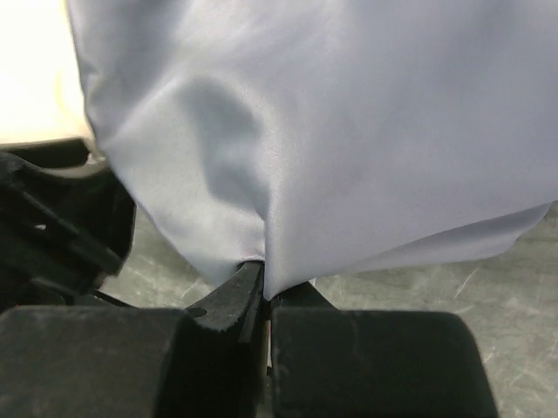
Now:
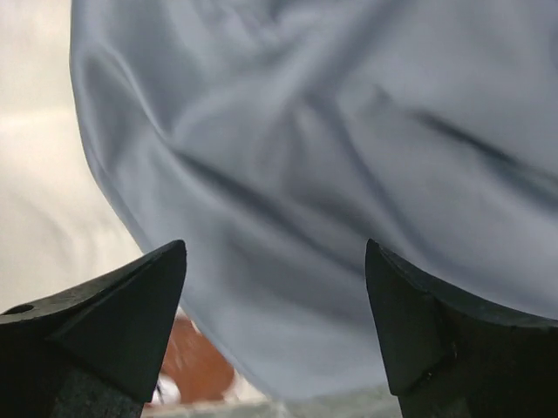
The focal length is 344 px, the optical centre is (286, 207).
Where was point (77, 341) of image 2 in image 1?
on the gripper
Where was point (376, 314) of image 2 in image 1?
on the gripper
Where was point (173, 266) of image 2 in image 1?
on the gripper
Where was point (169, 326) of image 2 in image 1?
on the gripper
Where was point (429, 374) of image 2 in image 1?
on the gripper
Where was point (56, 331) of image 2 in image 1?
on the gripper
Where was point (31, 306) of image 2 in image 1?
on the gripper
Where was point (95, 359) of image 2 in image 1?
on the gripper
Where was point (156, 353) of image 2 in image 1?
on the gripper
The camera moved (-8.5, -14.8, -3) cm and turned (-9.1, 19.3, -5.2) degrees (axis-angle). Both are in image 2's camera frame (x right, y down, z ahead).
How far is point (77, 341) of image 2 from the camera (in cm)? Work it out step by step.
Match in image 1: it moves with the camera, so can't triangulate
Estimated depth ~ 7.3 cm
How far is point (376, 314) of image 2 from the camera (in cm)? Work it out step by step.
Match in image 1: it moves with the camera, so can't triangulate
Estimated depth ~ 13.0 cm
